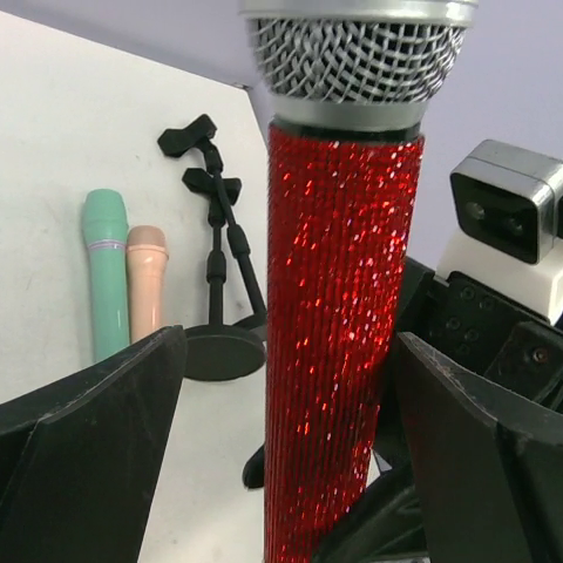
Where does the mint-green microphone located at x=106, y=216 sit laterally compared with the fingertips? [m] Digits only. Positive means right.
-0.203
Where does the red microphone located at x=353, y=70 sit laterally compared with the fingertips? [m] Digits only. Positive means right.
0.015
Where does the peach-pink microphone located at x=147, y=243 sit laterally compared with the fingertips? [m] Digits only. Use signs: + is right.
-0.167
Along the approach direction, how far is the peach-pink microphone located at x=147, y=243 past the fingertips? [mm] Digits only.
268
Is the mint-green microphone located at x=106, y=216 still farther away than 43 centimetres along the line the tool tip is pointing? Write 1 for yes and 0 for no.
0
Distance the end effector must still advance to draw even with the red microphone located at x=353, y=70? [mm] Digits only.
9
